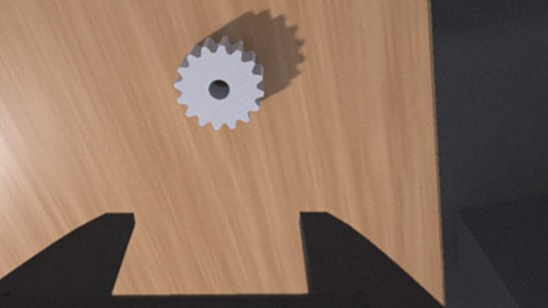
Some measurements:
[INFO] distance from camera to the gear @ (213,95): 183 mm
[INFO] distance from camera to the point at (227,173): 216 mm
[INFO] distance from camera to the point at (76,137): 205 mm
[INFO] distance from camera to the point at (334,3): 178 mm
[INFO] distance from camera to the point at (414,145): 210 mm
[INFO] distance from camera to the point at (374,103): 199 mm
